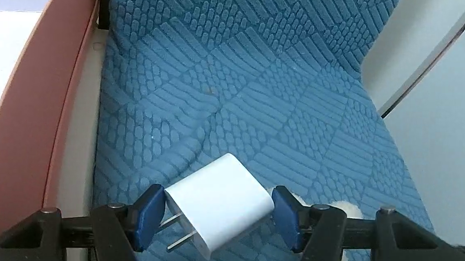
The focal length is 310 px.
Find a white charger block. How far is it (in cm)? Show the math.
Position in the image: (220, 200)
Edges: (196, 171), (242, 233)
Size in pixels = √((242 - 196)² + (233 - 171)²) = 77 px
Physical size ≈ 4.0 cm
Distance = focal length × physical size / size in pixels = 310 × 4.0 / 77 = 16.1 cm
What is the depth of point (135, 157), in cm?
25.7
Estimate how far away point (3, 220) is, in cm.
10.9
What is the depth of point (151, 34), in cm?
32.6
